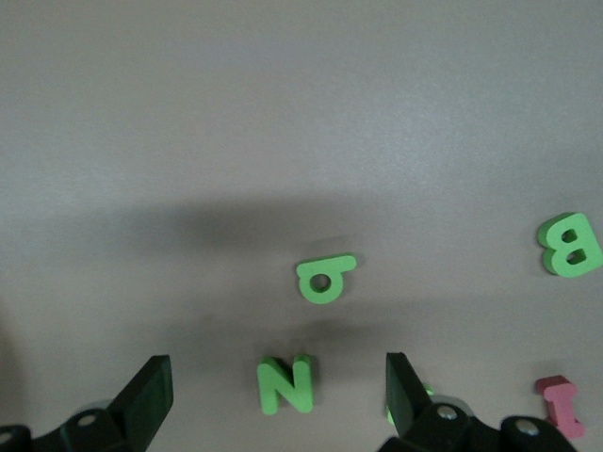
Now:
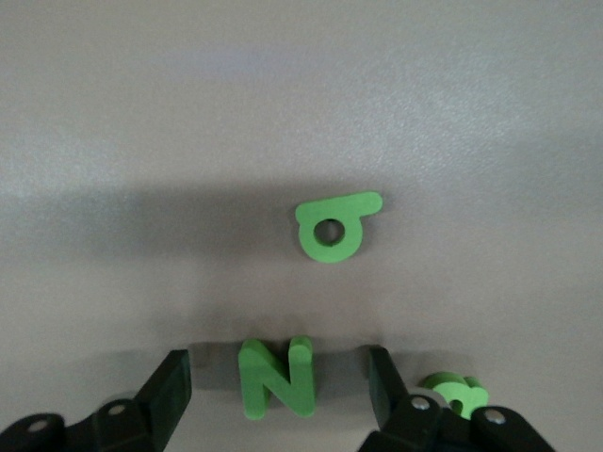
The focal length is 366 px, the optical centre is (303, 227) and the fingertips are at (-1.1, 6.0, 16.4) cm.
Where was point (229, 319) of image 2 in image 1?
[249, 342]
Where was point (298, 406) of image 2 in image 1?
[300, 405]
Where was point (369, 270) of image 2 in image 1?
[349, 308]
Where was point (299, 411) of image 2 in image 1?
[301, 408]
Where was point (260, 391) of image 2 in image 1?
[273, 394]
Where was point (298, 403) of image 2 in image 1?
[300, 403]
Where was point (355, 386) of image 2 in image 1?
[342, 391]
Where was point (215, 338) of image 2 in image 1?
[240, 356]
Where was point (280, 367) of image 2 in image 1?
[287, 376]
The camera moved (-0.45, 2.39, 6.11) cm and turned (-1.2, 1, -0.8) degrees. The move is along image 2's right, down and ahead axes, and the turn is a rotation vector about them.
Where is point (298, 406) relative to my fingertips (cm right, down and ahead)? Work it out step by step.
Same point in image 1: (300, 405)
Lens distortion: small
Corrected for the turn = (300, 405) rotated by (1.2, -1, 0.8) degrees = (291, 396)
Shift in y = 396 − 406 = -10 px
Pixels from centre = 396 − 227 = 169 px
Depth = (focal length × move down − pixels from centre × move ahead) / shift = (366 × 2.39 − 169 × 6.11) / (-10) = (874.74 − 1032.59) / (-10) = -157.85 / (-10) = 15.8 cm
Right of the camera = (x − centre x) × depth / focal length = (298 − 303) × 15.8 / 366 = -0.2 cm
Down from the camera = (y − centre y) × depth / focal length = (406 − 227) × 15.8 / 366 = 7.7 cm
From the fingertips = (right, down, depth) − fingertips = (-0.2, 7.7, 15.8) − (-1.1, 6.0, 16.4) = (0.9, 1.7, -0.6) cm
Between the fingers? maybe
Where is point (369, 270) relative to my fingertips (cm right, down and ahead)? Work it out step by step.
Same point in image 1: (349, 308)
Lens distortion: small
Corrected for the turn = (349, 308) rotated by (1.2, -1, 0.8) degrees = (341, 300)
Shift in y = 300 − 270 = 30 px
Pixels from centre = 300 − 227 = 73 px
Depth = (focal length × move down − pixels from centre × move ahead) / shift = (366 × 2.39 − 73 × 6.11) / 30 = (874.74 − 446.03) / 30 = 428.71 / 30 = 14.3 cm
Right of the camera = (x − centre x) × depth / focal length = (369 − 303) × 14.3 / 366 = 2.6 cm
Down from the camera = (y − centre y) × depth / focal length = (270 − 227) × 14.3 / 366 = 1.7 cm
From the fingertips = (right, down, depth) − fingertips = (2.6, 1.7, 14.3) − (-1.1, 6.0, 16.4) = (3.7, -4.3, -2.1) cm
Between the fingers? no
